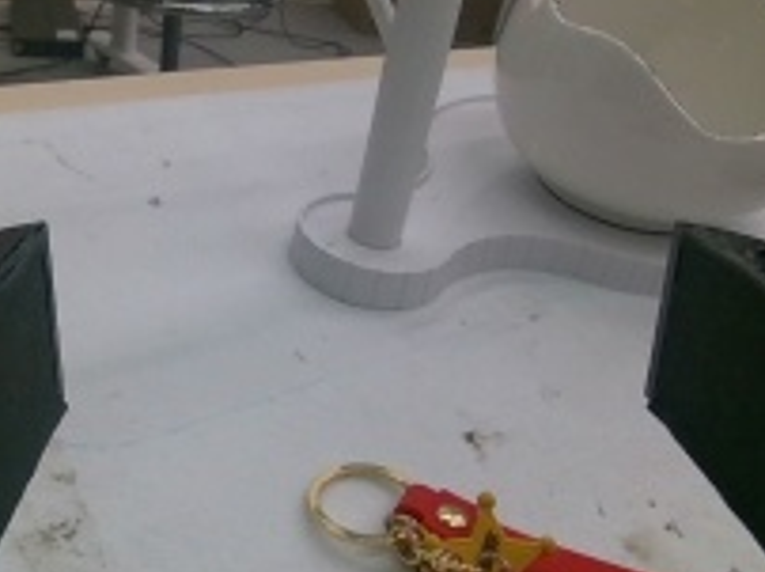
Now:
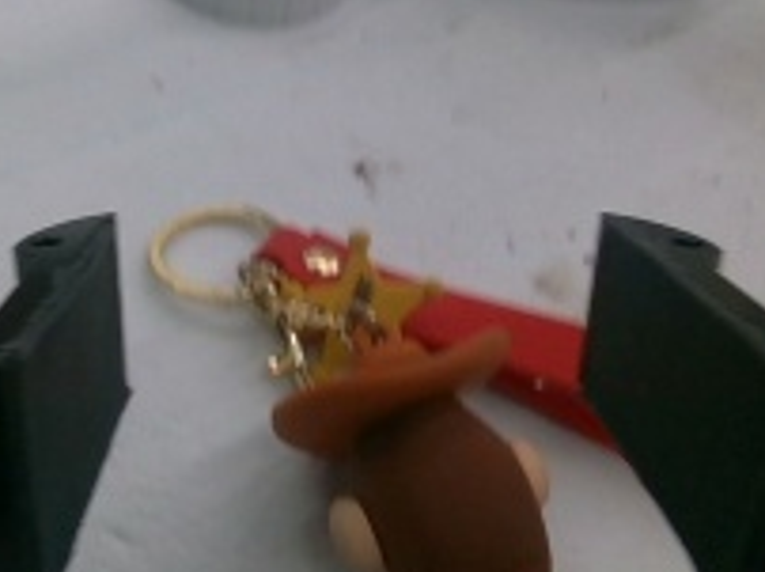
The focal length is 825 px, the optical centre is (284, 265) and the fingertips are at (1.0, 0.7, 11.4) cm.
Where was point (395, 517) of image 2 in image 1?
out of view
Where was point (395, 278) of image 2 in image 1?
[517, 535]
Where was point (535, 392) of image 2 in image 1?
out of view
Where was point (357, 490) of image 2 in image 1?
out of view
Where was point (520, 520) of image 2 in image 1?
out of view
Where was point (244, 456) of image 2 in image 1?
out of view
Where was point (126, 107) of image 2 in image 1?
[276, 375]
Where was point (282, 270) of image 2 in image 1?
[421, 522]
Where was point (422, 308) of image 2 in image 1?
[541, 562]
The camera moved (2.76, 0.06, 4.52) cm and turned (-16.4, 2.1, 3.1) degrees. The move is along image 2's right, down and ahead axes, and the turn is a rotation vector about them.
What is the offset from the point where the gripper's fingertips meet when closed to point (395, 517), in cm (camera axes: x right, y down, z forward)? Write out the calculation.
Same point in image 1: out of view, so can't triangulate
Depth ≈ 12.1 cm
Right of the camera = (x - centre x) × depth / focal length = (395 - 284) × 12.1 / 825 = 1.6 cm
Down from the camera = (y - centre y) × depth / focal length = (517 - 265) × 12.1 / 825 = 3.7 cm
From the fingertips = (right, down, depth) - fingertips = (1.6, 3.7, 12.1) - (1.0, 0.7, 11.4) = (0.6, 3.0, 0.7) cm
Between the fingers? no
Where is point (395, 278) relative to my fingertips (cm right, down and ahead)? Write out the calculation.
Same point in image 1: (517, 535)
Lens distortion: small
Corrected for the turn = (517, 535) rotated by (16.4, -2.1, -3.1) degrees = (482, 277)
Shift in x = 482 - 395 = 87 px
Pixels from centre = 482 - 284 = 198 px
Depth = (focal length × move right - pixels from centre × move ahead) / shift = (825 × 2.76 - 198 × 4.52) / 87 = (2277 - 894.96) / 87 = 1382.04 / 87 = 15.9 cm
Right of the camera = (x - centre x) × depth / focal length = (395 - 284) × 15.9 / 825 = 2.1 cm
Down from the camera = (y - centre y) × depth / focal length = (278 - 265) × 15.9 / 825 = 0.3 cm
From the fingertips = (right, down, depth) - fingertips = (2.1, 0.3, 15.9) - (1.0, 0.7, 11.4) = (1.1, -0.4, 4.5) cm
Between the fingers? no
